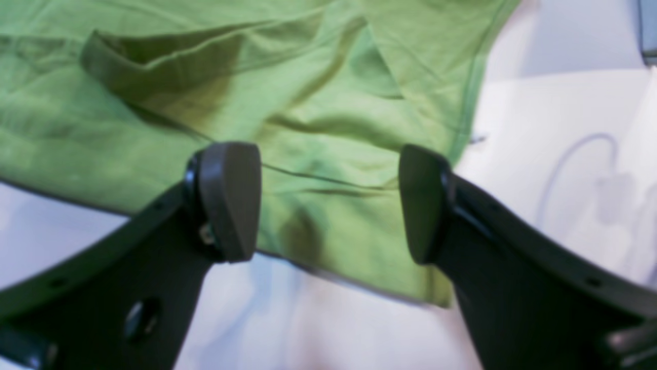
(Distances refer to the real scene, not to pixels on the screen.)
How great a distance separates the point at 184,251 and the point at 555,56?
0.272m

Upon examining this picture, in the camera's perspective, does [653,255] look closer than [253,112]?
No

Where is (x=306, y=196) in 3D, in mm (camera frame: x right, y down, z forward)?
(-13, 6, 164)

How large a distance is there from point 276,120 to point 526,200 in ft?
0.618

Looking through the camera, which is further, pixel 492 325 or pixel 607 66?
pixel 607 66

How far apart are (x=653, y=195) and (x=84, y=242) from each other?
421 mm

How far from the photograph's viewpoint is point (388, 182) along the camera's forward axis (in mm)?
173

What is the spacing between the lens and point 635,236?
0.780ft

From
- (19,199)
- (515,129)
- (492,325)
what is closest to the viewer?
(492,325)

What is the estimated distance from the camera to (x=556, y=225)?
215 millimetres

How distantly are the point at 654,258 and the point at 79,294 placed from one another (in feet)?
1.282

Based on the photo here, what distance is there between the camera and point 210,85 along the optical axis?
0.510ft

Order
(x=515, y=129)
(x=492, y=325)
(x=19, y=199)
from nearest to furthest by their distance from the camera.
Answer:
(x=492, y=325) < (x=19, y=199) < (x=515, y=129)

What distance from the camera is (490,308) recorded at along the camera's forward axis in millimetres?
67

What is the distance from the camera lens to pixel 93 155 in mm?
142

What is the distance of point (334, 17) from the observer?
16.7 cm

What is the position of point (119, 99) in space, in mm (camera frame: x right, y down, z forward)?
(-108, -44, 144)

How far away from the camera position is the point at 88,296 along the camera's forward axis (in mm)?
49

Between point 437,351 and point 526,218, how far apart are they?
0.382 feet

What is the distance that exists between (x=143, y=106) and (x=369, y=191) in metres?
0.133

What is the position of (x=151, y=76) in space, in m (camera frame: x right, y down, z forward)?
(-0.091, -0.056, 0.144)

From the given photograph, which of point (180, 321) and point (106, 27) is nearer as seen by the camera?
point (180, 321)

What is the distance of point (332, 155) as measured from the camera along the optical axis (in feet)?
0.550
